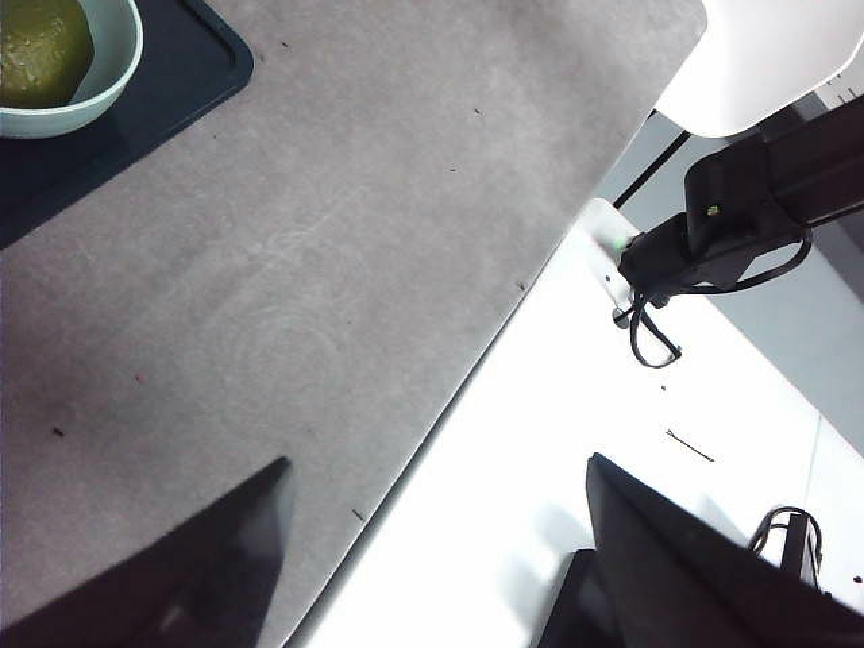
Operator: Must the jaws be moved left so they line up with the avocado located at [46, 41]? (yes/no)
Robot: Yes.
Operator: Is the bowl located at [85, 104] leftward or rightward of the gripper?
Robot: The bowl located at [85, 104] lies to the gripper's left.
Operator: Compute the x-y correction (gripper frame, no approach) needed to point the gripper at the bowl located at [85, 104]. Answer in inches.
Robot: The in-plane displacement from the gripper axis to the bowl located at [85, 104] amounts to 6.9 in to the left and 2.6 in up.
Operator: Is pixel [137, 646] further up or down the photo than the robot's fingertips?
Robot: In the photo, pixel [137, 646] appears further down.
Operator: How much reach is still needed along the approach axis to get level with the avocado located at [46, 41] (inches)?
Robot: Looking down the gripper's axis, the fingertips are behind the avocado located at [46, 41] by 8.9 in.
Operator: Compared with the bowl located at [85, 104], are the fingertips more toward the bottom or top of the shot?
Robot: The fingertips are nearer the bottom of the shot than the bowl located at [85, 104].
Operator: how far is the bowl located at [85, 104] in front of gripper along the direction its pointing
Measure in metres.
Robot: Along the gripper's pointing direction, the bowl located at [85, 104] lies ahead of the fingertips by 0.215 m.
